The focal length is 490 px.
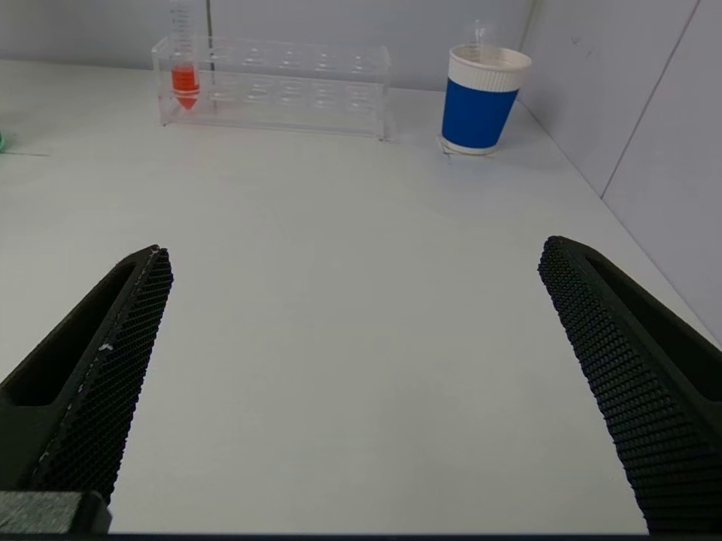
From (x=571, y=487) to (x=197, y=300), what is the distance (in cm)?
22.7

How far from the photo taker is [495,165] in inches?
19.87

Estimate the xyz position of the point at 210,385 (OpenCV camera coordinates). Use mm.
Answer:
(-80, 61, 252)

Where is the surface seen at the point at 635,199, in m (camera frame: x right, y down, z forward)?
(0.223, -0.058, 0.422)

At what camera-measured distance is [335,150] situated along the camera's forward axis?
0.49 metres

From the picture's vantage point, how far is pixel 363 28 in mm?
635

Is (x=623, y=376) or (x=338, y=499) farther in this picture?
(x=338, y=499)

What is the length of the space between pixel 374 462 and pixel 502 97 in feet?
1.23

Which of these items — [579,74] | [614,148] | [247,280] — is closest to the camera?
[247,280]

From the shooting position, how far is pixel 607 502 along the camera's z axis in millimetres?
231

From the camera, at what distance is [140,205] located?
378 millimetres

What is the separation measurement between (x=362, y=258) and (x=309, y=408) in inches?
5.34

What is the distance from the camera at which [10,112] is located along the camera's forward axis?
0.49 metres

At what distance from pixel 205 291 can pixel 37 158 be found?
25.1 cm

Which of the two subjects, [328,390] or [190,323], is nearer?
[328,390]

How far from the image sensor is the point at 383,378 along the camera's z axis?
271 mm

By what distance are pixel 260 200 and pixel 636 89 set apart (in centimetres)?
32.7

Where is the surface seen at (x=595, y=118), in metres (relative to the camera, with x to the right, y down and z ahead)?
(0.222, -0.145, 0.488)

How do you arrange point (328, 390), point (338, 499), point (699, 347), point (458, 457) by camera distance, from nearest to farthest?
point (699, 347)
point (338, 499)
point (458, 457)
point (328, 390)

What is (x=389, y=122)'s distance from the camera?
0.56 meters

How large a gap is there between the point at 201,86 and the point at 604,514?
0.51 metres

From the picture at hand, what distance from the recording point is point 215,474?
0.21 m

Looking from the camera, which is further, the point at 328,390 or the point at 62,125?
the point at 62,125
